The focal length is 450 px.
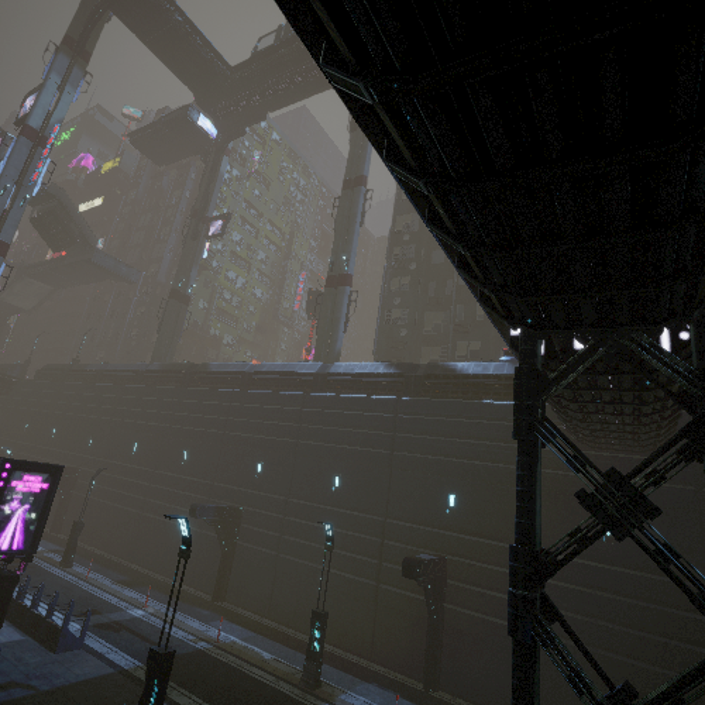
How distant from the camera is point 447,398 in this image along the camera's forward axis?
23297 mm

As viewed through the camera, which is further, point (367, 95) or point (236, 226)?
point (236, 226)

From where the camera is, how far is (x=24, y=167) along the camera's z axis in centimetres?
3085

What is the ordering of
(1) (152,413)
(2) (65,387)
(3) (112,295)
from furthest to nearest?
(3) (112,295), (2) (65,387), (1) (152,413)

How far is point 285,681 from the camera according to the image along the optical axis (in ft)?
56.9

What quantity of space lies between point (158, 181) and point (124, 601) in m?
59.8

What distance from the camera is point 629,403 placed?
11.5 metres

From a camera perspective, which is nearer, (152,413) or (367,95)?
(367,95)

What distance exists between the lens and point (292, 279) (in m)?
74.3

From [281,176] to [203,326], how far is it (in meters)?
31.3

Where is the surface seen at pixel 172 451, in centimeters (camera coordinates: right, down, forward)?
(-1273, 691, 3130)

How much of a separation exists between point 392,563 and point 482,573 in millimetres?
4167

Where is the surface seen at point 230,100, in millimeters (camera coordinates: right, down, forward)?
(-12090, -24886, 42290)

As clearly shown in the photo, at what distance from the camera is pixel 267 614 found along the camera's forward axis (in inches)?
951

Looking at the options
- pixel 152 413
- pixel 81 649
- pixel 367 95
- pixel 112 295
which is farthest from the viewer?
pixel 112 295

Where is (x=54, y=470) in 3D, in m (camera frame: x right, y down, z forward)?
(-11.59, 4.53, 16.93)

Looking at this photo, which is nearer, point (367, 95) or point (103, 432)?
point (367, 95)

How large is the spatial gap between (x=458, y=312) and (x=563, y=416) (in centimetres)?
2101

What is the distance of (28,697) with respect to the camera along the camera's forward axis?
12860mm

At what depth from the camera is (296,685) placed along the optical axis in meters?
17.1

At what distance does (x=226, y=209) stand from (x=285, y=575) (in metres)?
50.7

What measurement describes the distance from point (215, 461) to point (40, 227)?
34.7 m

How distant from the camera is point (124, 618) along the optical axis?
20.1 m
